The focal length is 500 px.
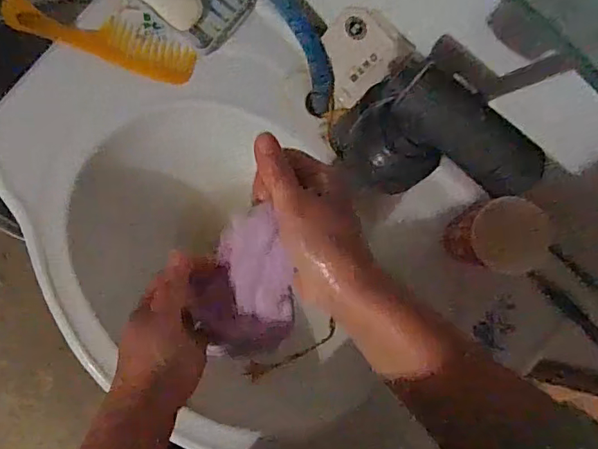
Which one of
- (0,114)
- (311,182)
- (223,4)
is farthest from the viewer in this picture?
(223,4)

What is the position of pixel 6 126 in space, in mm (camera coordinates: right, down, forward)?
(-296, -102, 468)

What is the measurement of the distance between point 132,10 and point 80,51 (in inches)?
2.73

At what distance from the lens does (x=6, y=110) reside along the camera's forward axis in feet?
1.54

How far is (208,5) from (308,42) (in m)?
0.11

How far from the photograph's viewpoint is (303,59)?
20.82 inches

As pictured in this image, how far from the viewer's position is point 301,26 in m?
0.52

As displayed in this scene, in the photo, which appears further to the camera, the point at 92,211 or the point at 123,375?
the point at 92,211

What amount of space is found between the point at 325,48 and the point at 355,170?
0.22 m

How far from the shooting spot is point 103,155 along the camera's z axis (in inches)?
19.92

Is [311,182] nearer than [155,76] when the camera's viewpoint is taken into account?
Yes

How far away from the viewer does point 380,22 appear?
1.587 feet

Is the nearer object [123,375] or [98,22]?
[123,375]

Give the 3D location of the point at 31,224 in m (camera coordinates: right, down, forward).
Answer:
(-0.275, -0.002, 0.473)

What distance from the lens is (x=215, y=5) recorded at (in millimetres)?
518

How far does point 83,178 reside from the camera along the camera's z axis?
1.631 feet

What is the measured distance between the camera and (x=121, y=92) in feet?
1.67

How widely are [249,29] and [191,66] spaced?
70 mm

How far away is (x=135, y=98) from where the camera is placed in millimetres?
514

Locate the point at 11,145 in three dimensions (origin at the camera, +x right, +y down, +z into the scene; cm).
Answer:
(-29.2, -8.3, 46.9)

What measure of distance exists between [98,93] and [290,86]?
20.2 cm

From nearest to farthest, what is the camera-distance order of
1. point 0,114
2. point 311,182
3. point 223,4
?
1. point 311,182
2. point 0,114
3. point 223,4

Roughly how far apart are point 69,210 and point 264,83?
0.24m
